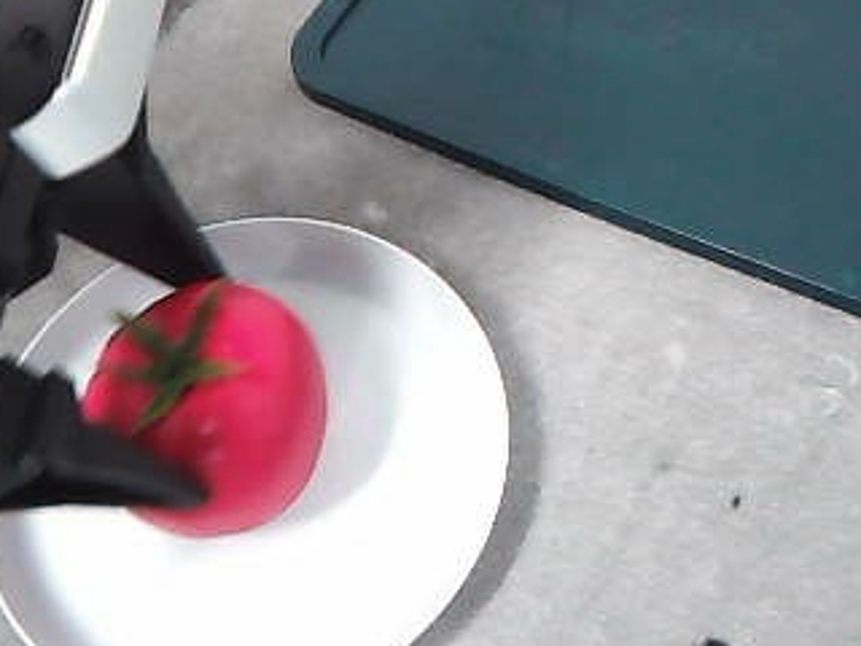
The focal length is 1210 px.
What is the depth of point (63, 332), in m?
0.447
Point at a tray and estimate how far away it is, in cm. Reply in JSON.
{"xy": [800, 87], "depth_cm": 43.5}
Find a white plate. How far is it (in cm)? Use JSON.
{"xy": [273, 617], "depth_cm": 39.1}
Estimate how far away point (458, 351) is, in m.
0.411
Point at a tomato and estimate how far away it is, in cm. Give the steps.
Location: (213, 380)
Edges: (158, 303), (274, 516)
Apparent size = √((274 − 158)² + (516 − 303)²) = 243 px
True size ≈ 7.4 cm
Depth = focal length × true size / apparent size = 1210 × 7.4 / 243 = 36.8 cm
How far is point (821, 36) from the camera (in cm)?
44.3
